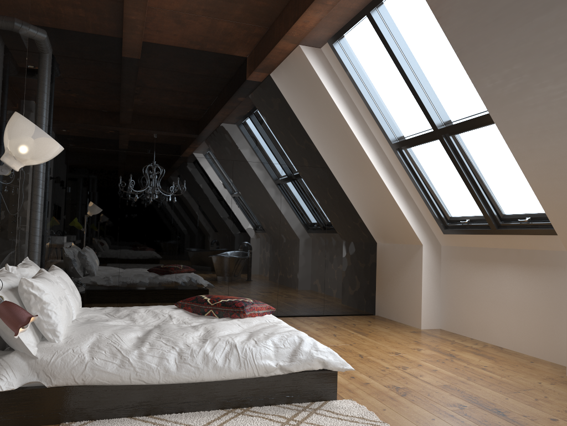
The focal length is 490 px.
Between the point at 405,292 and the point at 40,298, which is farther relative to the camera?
the point at 405,292

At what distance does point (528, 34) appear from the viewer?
3.14 m

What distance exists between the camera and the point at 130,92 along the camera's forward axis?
5918 mm

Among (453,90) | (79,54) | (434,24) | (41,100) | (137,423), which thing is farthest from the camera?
(79,54)

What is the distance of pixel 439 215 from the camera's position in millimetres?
5652

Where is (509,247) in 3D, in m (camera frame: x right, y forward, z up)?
(2.27, 4.94, -0.35)

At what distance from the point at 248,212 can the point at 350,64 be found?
223 centimetres

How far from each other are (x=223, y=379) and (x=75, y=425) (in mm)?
823

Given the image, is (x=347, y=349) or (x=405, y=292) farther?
(x=405, y=292)

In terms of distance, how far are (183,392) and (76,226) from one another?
11.3ft

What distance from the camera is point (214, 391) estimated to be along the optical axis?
2.91 meters

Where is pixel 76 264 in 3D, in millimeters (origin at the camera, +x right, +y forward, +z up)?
(-2382, 5655, -590)

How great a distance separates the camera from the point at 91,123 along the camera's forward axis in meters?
5.76

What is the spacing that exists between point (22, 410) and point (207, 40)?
4551mm

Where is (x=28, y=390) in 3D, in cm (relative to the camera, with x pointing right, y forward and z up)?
(-135, 260, -94)

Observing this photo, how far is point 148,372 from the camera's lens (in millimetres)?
2778

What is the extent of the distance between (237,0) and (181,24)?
0.89 meters

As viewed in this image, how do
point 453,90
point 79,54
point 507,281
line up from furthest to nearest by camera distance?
point 79,54 > point 507,281 > point 453,90

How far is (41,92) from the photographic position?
537 cm

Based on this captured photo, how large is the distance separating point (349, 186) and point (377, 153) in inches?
36.2

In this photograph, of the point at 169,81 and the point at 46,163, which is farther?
the point at 169,81

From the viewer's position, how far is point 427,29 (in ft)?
13.7

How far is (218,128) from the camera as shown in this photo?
625 centimetres
